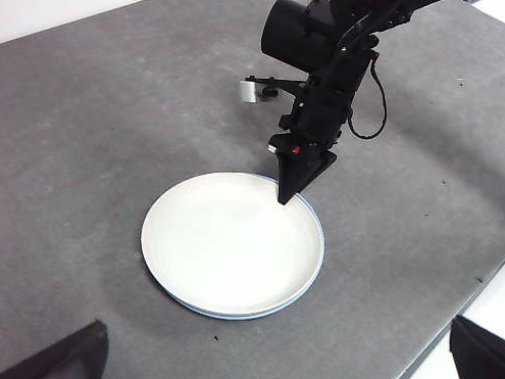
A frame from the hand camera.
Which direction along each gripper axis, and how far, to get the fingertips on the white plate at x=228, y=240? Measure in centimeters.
6.5 to the left / 14.5 down / 40.3 forward
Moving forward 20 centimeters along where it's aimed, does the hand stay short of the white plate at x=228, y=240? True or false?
true
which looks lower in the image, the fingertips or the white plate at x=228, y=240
the fingertips
